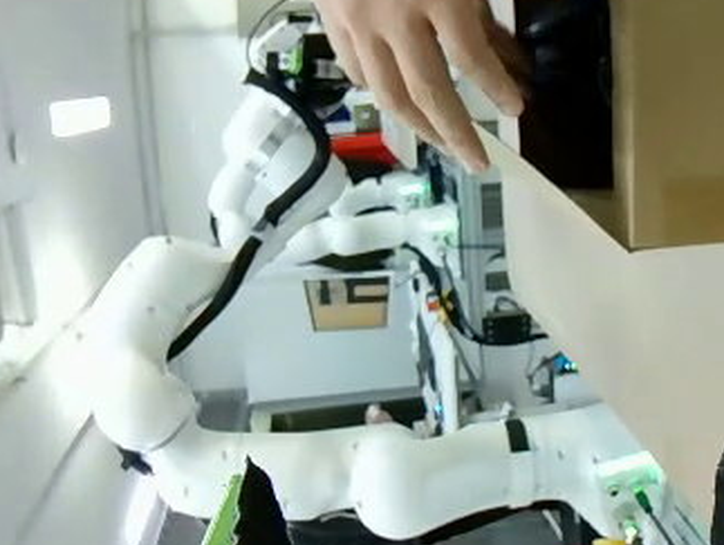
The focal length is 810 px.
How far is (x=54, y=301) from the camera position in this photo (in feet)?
12.63

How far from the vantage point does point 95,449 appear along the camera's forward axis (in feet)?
13.34

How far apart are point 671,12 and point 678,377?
0.30 meters

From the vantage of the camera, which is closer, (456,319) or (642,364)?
(642,364)

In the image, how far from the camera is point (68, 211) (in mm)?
4185

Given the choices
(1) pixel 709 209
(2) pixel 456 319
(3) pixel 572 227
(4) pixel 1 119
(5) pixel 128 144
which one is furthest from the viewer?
(5) pixel 128 144

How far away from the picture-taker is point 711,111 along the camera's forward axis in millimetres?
409

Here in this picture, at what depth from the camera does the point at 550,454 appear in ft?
3.17

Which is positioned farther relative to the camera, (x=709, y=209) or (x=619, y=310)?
(x=619, y=310)

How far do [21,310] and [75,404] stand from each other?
2.460 feet

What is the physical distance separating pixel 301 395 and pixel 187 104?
93.58 inches

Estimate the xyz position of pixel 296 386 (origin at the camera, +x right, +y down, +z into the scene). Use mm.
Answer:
(-490, 843, 6017)

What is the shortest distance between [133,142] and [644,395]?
17.933ft

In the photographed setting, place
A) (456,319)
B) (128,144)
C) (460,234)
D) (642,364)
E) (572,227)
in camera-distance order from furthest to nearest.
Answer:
(128,144)
(456,319)
(460,234)
(572,227)
(642,364)

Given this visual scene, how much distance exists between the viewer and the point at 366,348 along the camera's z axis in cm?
596.4

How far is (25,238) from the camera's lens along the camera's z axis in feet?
11.24

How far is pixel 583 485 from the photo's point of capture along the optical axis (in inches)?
38.17

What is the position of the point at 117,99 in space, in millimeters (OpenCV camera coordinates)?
(-1684, -1145, 5328)

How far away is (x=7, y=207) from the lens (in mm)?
3310

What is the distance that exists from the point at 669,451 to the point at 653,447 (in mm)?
38

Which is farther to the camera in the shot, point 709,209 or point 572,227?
point 572,227

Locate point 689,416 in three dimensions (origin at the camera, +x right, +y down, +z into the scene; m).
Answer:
(0.239, 0.109, 0.565)

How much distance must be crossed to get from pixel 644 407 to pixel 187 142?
587.3 cm
